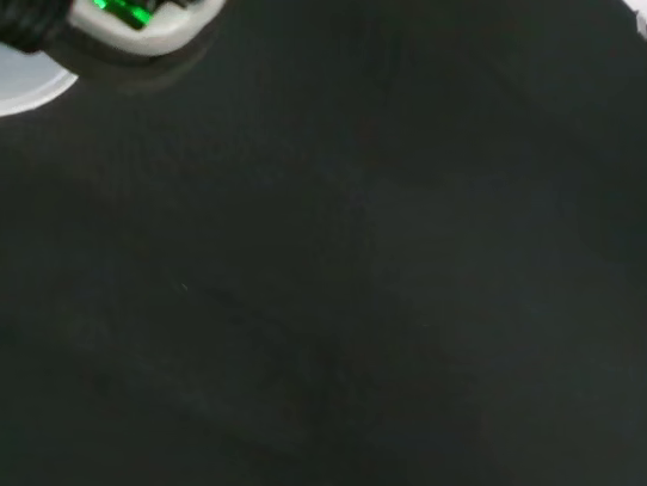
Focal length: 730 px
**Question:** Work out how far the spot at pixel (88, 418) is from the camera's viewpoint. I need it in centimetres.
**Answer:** Somewhere near 32.1 cm.

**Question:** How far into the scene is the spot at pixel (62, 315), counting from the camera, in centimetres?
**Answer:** 33.1 cm or so.

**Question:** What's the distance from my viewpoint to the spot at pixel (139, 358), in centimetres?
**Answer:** Somewhere near 34.6 cm.

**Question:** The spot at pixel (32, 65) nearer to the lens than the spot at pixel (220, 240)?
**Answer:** Yes.

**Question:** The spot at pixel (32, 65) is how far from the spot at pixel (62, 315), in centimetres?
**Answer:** They're about 15.7 cm apart.

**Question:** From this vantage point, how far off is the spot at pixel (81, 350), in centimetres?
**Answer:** 33.0 cm.

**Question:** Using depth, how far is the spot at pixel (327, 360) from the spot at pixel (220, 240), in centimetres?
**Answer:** Best guess: 9.2 cm.

